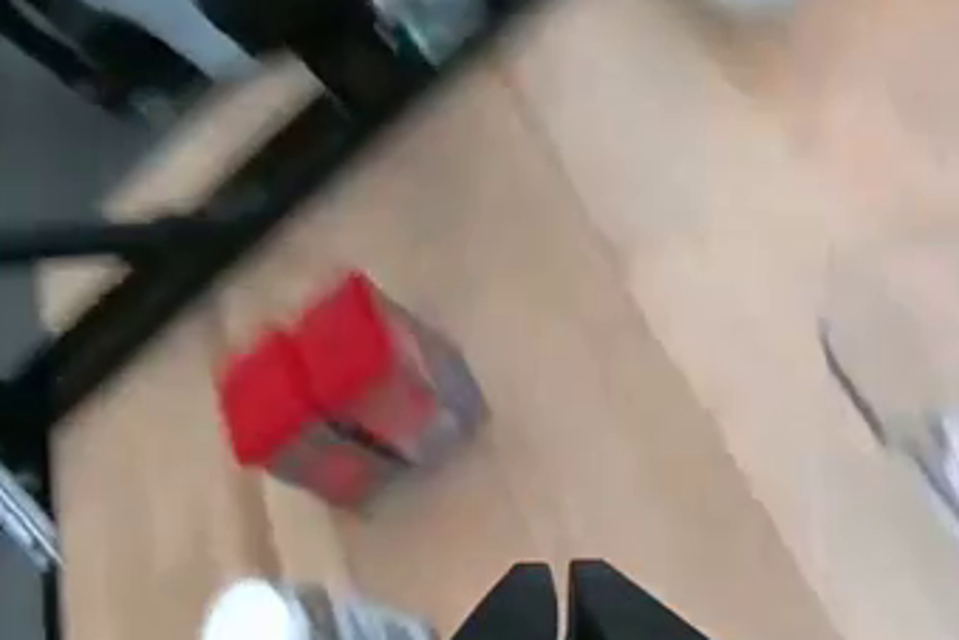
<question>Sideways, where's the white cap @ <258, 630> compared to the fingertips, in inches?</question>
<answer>Left by 3.5 in.</answer>
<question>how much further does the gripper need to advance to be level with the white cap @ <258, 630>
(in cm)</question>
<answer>Around 19.4 cm.</answer>
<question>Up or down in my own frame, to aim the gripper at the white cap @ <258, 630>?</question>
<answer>Down.</answer>
